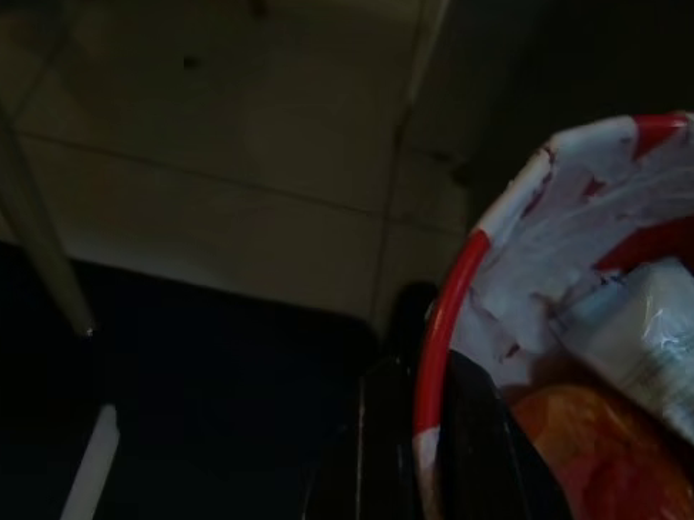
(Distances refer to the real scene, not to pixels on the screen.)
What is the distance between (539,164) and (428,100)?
2.640 feet

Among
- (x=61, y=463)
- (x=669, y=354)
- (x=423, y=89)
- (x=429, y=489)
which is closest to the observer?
(x=429, y=489)

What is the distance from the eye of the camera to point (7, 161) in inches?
19.78

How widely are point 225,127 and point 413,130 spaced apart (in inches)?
11.57

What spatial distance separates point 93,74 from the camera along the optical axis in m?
0.91

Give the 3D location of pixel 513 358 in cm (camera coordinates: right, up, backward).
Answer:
(3.9, -2.3, -13.1)

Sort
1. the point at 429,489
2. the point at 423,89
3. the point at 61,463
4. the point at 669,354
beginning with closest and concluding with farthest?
1. the point at 429,489
2. the point at 669,354
3. the point at 61,463
4. the point at 423,89

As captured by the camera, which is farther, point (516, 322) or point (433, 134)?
point (433, 134)

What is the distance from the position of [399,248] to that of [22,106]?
23.52 inches

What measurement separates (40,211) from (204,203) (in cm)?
30.3

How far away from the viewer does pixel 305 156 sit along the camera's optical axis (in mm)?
903

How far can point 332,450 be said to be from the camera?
77mm

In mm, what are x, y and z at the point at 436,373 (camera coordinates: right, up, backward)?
(13, -16, -81)

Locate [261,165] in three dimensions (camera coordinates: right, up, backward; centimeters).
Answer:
(-13.0, 14.3, -88.4)

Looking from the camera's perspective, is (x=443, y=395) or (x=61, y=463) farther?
(x=61, y=463)

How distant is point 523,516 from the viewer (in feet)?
0.22

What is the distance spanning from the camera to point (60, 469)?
24.83 inches

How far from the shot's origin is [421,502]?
7.1 centimetres

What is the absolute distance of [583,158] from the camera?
3.60 inches

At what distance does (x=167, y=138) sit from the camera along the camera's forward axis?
88.2cm

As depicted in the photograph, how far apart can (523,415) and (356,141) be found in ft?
2.74

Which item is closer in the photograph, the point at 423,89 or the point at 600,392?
the point at 600,392

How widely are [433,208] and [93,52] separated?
0.59 meters
